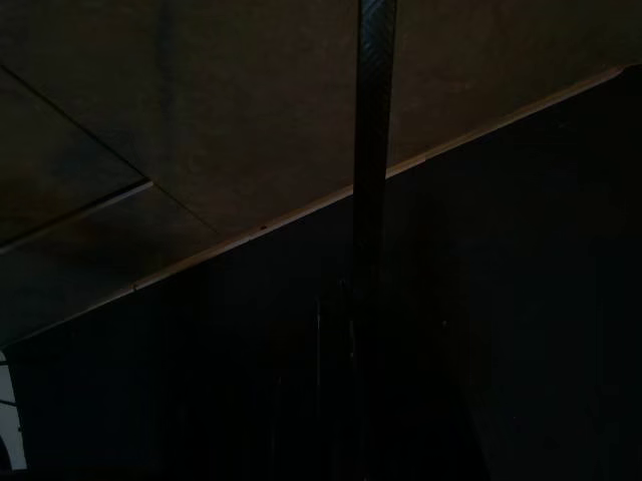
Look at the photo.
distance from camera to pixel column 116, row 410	69.1 centimetres
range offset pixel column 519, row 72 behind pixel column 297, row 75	17.5 centimetres
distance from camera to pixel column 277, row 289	71.3 centimetres
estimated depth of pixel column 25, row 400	70.4 centimetres
